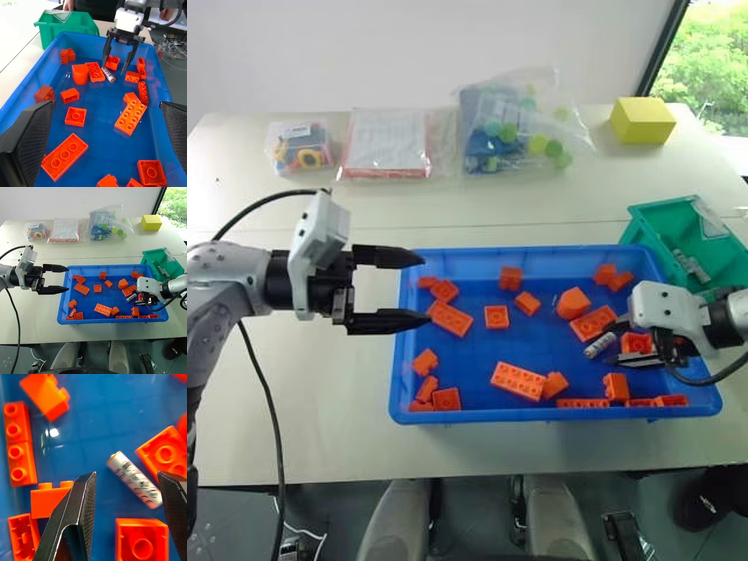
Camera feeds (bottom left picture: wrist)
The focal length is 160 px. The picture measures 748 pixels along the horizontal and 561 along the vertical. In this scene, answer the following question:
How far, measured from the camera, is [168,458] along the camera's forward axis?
0.115m

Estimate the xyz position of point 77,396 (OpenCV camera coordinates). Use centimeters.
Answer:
(-1.4, -6.4, 14.3)

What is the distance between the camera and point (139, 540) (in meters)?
0.098

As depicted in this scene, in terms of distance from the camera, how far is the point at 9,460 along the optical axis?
0.127 meters

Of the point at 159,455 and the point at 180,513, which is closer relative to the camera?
the point at 180,513

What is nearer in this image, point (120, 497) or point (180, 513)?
point (180, 513)

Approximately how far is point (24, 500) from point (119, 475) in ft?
0.257

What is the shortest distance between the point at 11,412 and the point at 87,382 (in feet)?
0.229

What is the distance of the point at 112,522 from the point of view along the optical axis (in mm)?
121

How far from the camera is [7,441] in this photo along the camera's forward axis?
0.129m

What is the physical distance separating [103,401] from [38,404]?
5.5cm

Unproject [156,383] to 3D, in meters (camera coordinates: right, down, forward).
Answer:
(0.057, -0.076, 0.139)

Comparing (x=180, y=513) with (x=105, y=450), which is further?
(x=105, y=450)

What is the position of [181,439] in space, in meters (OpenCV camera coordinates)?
(0.066, -0.021, 0.115)

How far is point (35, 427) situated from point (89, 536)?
0.338 feet

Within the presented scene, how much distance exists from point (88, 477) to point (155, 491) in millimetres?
49

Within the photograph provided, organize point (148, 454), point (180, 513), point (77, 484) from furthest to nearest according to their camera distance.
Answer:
point (148, 454), point (77, 484), point (180, 513)

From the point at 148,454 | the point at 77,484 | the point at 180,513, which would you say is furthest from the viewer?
the point at 148,454

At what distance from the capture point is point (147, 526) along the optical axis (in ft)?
0.329

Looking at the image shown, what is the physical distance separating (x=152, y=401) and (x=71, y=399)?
0.072 meters

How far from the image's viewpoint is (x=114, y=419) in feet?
0.448

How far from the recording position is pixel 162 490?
100mm

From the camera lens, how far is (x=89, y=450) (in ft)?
0.438
